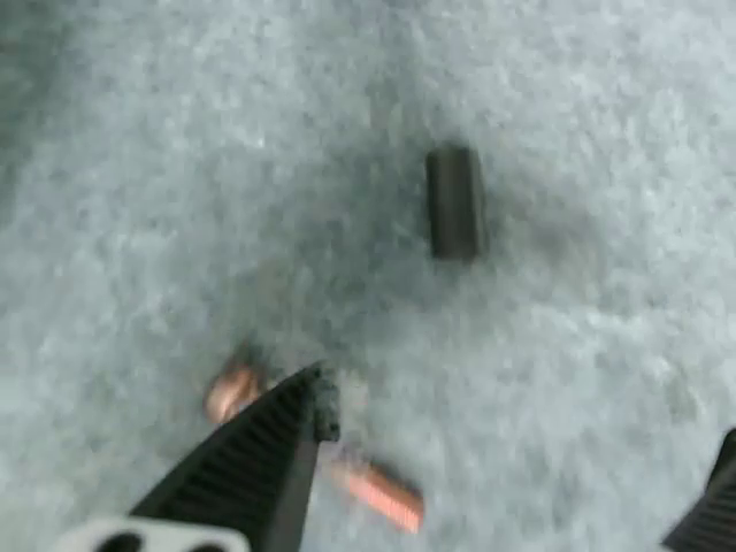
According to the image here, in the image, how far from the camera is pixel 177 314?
0.496ft

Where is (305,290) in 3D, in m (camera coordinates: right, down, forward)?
(-0.023, 0.004, 0.161)

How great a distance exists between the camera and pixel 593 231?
18.8 centimetres

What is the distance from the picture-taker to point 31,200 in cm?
14.5

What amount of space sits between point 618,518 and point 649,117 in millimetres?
146

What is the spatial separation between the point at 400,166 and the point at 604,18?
0.10 meters

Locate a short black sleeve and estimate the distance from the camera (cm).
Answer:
(457, 201), 16.1 cm

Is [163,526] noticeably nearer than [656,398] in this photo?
Yes

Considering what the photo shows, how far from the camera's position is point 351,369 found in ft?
0.53

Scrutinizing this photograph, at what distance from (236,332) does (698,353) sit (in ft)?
0.54

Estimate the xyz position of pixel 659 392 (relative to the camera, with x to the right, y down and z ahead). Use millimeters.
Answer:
(100, 42, 187)

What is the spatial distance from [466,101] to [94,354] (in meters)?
0.14

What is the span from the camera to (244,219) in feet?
0.52

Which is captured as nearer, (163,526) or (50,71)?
(163,526)

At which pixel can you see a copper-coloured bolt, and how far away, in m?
[380, 493], 0.153 m

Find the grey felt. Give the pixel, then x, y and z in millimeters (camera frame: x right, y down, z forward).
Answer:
(598, 138), at (81, -51, 193)

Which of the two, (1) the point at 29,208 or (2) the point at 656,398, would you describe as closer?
(1) the point at 29,208

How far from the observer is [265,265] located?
15.9 centimetres

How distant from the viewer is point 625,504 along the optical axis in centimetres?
17.9

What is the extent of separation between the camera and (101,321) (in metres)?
0.15
